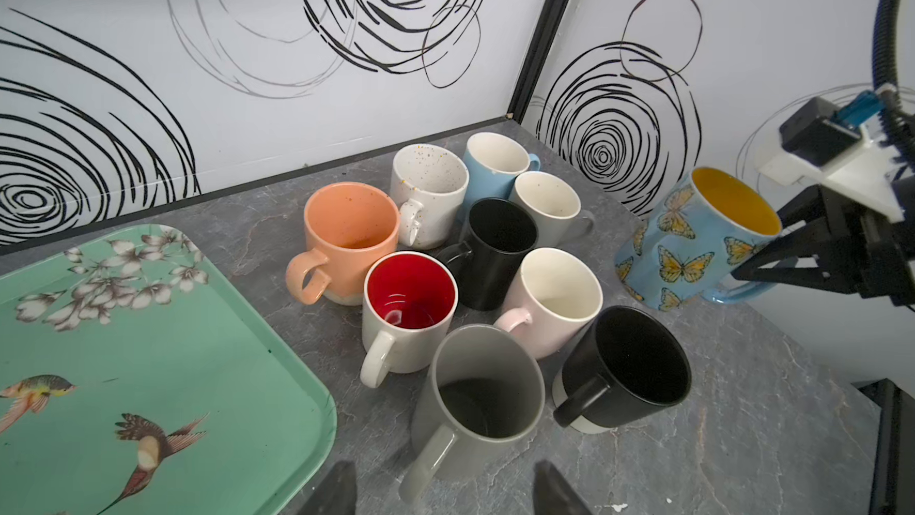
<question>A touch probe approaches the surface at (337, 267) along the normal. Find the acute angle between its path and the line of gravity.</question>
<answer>89 degrees</answer>
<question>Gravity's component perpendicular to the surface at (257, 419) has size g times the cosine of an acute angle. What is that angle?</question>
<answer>1 degree</answer>
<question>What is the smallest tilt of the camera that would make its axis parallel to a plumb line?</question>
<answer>45 degrees</answer>
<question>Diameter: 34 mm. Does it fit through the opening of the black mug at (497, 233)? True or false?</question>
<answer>true</answer>
